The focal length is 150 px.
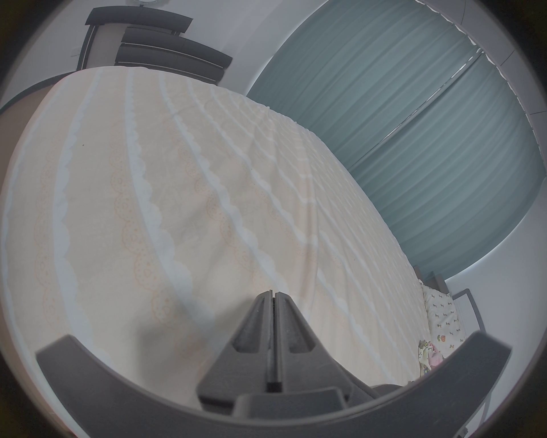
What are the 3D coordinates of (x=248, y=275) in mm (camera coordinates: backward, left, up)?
(-127, 22, -51)

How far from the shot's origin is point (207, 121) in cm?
23.4

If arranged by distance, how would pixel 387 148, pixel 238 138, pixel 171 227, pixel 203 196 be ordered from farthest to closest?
pixel 387 148, pixel 238 138, pixel 203 196, pixel 171 227

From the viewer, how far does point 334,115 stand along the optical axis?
1.23 m

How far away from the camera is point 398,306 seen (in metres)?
0.33

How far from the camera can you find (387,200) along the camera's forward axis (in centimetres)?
119.3

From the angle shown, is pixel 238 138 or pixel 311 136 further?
pixel 311 136

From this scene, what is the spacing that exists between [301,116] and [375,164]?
36.71 inches

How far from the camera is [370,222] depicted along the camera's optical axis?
570 mm

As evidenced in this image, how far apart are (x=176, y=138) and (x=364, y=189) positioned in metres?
1.53

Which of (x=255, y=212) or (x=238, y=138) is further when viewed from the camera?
(x=238, y=138)

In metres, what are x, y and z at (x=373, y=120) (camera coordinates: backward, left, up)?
(-1.039, -0.923, 0.905)

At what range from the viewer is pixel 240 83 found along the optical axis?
1445mm

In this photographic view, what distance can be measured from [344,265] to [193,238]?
0.24 meters

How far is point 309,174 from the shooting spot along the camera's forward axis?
1.103ft

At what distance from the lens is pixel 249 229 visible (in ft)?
0.52

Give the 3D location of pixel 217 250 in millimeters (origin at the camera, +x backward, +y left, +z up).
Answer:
(-122, 48, -27)

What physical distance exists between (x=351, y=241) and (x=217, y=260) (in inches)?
11.87

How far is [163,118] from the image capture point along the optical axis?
0.17 meters

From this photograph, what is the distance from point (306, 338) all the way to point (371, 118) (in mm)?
1655

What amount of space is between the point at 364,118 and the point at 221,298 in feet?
5.45

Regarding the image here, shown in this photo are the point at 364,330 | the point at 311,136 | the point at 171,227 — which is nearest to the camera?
the point at 171,227
